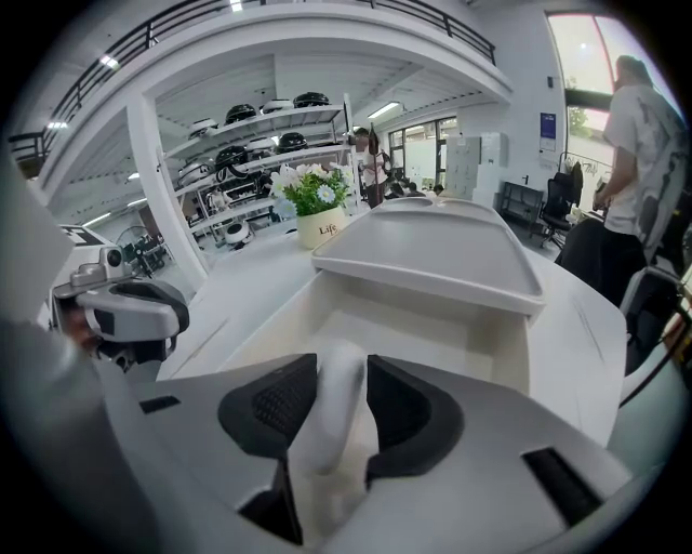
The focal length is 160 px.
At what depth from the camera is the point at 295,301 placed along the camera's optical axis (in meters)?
0.13

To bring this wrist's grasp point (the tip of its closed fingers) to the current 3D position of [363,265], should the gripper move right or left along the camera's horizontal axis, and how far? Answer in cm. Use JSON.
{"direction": "right", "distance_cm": 2.1}

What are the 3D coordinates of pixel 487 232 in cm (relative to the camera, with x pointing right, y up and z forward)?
(15.4, 4.6, 14.0)

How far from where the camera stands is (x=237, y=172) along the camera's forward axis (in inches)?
46.33

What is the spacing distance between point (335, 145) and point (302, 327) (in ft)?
6.16

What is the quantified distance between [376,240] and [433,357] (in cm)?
11.8

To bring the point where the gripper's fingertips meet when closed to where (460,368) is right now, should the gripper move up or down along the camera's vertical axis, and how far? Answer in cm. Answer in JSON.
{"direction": "down", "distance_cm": 2.1}

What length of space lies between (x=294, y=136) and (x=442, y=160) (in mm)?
4117

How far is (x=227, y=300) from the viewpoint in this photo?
0.25m

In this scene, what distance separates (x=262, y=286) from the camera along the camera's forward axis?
27.6 cm

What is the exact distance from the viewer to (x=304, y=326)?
5.64 inches

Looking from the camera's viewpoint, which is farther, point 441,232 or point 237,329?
point 237,329

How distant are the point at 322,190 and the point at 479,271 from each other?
0.909 ft

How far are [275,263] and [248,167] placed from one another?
1528 millimetres

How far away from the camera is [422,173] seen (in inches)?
162.74

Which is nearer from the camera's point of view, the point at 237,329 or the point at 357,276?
the point at 357,276

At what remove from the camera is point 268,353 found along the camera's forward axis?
0.12 metres

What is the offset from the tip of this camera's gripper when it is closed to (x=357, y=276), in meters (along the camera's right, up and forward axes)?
(0.017, 0.052, 0.016)

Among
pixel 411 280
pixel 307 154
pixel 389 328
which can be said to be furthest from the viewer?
pixel 307 154

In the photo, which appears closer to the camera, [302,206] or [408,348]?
[408,348]

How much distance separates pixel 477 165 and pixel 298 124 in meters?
3.30

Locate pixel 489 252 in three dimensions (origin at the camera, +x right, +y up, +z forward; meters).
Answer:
(0.124, 0.019, 0.112)

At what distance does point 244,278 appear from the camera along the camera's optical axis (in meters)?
0.31

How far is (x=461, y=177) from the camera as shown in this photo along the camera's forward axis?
9.128 feet

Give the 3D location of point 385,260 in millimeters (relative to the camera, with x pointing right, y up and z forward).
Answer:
(32, 11, 127)

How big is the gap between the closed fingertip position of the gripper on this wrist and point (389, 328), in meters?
0.07

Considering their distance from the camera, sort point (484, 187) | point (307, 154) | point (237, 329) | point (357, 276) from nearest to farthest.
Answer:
1. point (357, 276)
2. point (237, 329)
3. point (307, 154)
4. point (484, 187)
